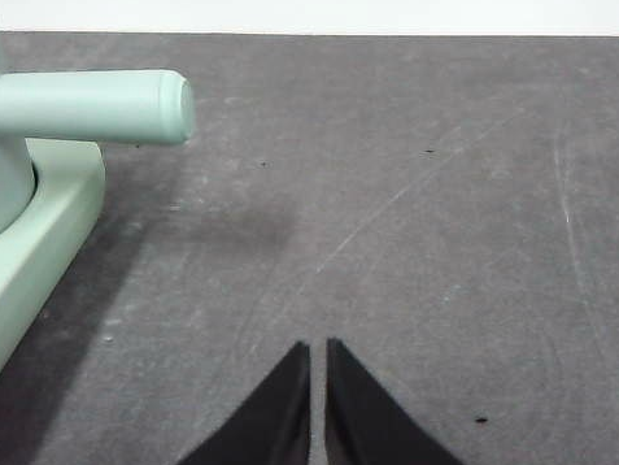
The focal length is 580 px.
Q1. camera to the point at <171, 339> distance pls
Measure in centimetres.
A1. About 29.0 cm.

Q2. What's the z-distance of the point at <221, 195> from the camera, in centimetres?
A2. About 40.0 cm.

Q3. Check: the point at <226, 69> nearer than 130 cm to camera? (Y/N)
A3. Y.

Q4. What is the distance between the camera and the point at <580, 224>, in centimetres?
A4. About 36.8 cm.

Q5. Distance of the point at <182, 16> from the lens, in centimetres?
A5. About 69.6 cm.

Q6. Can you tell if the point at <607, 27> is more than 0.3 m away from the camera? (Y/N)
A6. Y.

